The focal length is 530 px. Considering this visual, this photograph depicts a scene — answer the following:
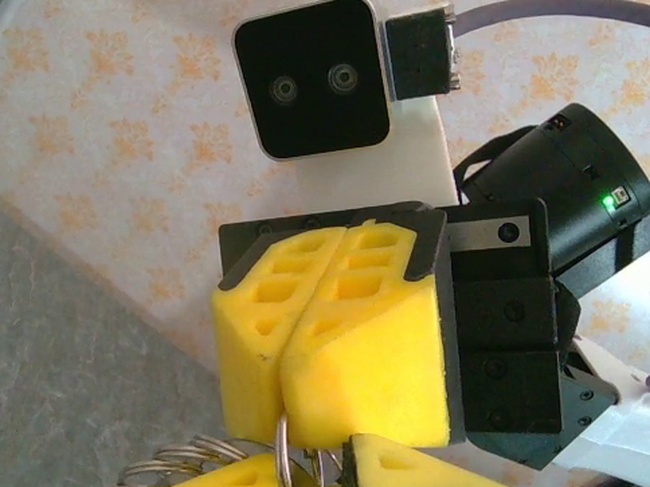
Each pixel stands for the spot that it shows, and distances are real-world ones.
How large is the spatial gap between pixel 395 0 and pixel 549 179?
0.392 meters

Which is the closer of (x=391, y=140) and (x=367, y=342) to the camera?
(x=367, y=342)

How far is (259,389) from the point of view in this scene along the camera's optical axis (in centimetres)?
9.0

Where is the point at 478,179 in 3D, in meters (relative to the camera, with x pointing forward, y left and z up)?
(0.234, -0.067, 0.028)

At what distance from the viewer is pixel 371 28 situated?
0.144 m

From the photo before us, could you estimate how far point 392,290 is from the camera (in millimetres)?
101

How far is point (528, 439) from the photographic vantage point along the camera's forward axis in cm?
24.1

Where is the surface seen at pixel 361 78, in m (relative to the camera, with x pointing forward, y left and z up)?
(0.150, -0.010, 0.046)

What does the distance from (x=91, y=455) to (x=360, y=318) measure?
0.478 metres

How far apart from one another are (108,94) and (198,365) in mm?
344

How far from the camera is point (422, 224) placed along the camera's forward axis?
129mm

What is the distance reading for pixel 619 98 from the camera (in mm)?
564

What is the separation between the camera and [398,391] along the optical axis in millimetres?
95

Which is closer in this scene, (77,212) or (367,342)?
(367,342)

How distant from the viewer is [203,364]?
729 millimetres

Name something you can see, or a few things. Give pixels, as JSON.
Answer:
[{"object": "thin ring wire", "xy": [281, 460]}]

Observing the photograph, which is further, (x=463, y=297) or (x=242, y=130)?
(x=242, y=130)

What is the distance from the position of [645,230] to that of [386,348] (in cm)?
18.3
